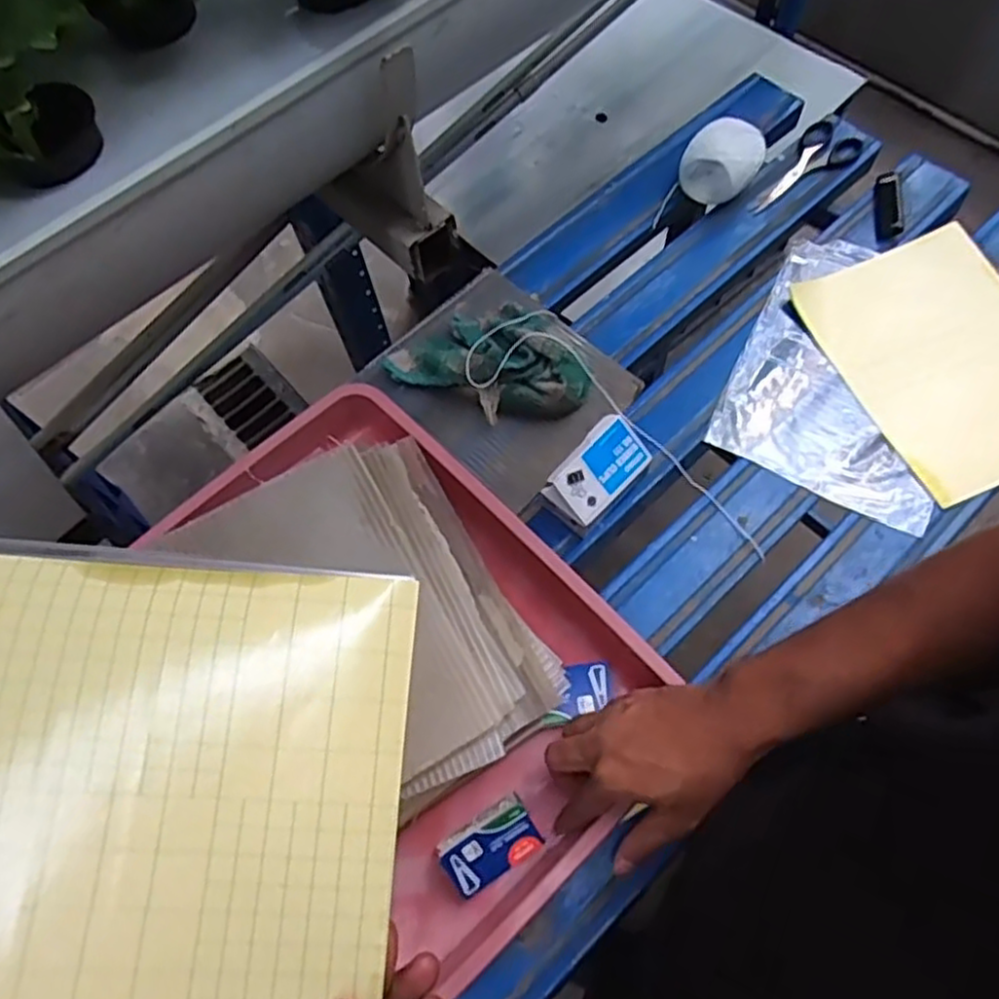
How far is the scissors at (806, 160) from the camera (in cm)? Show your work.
Edges: (753, 208), (862, 150)
True size across the line of sight ≈ 13.5 cm
Size in pixels = √((862 − 753)² + (208 − 150)²) = 123 px
Focal length ≈ 710 px
Depth = focal length × true size ÷ size in pixels = 710 × 13.5 ÷ 123 = 77.9 cm
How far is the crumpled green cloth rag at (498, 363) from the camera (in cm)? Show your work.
Edges: (382, 367), (553, 322)
True size across the line of sight ≈ 16.5 cm
Size in pixels = √((553 − 382)² + (367 − 322)²) = 177 px
Depth = focal length × true size ÷ size in pixels = 710 × 16.5 ÷ 177 = 66.2 cm
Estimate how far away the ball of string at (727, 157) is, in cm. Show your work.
Edges: (752, 124), (688, 198)
True size across the line of sight ≈ 10.2 cm
Size in pixels = √((752 − 688)² + (198 − 124)²) = 98 px
Depth = focal length × true size ÷ size in pixels = 710 × 10.2 ÷ 98 = 73.9 cm
